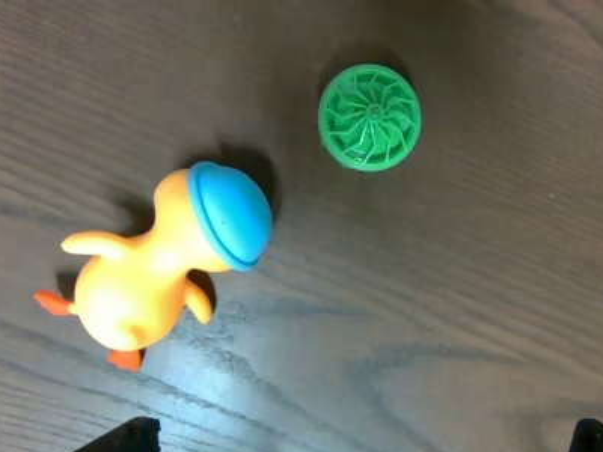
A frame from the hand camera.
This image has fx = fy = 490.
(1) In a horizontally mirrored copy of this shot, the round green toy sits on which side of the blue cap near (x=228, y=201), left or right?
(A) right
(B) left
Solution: B
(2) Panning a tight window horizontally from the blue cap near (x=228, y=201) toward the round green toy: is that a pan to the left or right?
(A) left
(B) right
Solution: B
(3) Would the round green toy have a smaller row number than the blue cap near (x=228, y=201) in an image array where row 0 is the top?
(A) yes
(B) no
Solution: A
